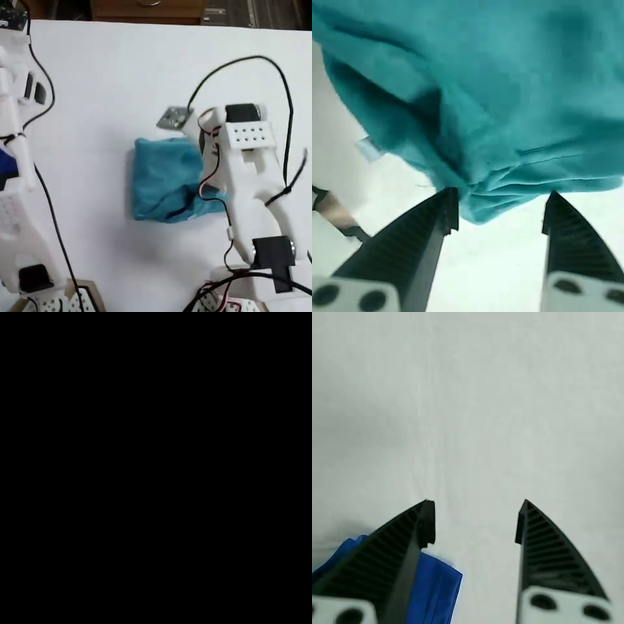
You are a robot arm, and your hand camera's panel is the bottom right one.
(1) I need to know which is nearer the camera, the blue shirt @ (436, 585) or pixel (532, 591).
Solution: pixel (532, 591)
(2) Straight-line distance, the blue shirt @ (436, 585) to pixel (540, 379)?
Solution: 16.9 cm
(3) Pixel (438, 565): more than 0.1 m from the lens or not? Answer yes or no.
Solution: yes
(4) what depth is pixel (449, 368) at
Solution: 21.0 cm
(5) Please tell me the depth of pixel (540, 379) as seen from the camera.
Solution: 20.8 cm
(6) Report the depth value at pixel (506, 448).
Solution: 21.5 cm
